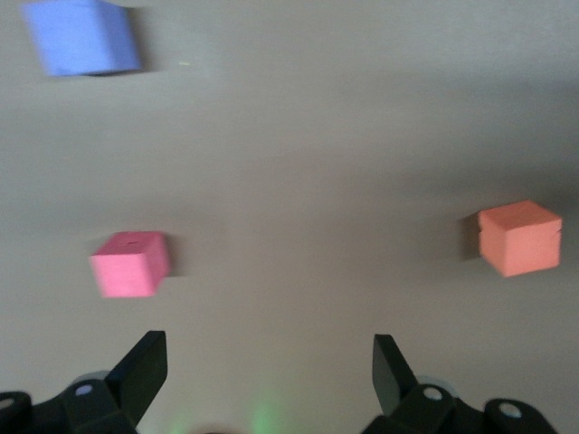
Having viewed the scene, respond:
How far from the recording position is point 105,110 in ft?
1.276

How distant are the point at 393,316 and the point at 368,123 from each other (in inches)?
10.72

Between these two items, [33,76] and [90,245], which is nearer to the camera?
[33,76]

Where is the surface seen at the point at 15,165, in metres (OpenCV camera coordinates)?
(-0.331, -0.067, 0.416)

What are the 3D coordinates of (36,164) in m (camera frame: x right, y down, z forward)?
(-0.305, -0.068, 0.415)

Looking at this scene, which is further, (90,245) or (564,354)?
(564,354)

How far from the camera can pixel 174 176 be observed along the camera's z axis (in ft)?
1.373

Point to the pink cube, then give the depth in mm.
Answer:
(132, 263), 401 mm

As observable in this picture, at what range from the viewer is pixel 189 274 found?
0.474m

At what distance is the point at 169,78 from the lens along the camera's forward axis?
1.227 ft

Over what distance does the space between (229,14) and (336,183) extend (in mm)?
212

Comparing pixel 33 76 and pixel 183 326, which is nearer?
pixel 33 76

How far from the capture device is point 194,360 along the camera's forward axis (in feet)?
1.764

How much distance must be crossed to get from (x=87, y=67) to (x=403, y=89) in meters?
0.312

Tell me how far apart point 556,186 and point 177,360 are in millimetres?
570

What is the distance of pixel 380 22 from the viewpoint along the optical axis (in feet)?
1.146

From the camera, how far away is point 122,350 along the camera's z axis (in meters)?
0.532

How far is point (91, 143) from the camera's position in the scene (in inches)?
15.90
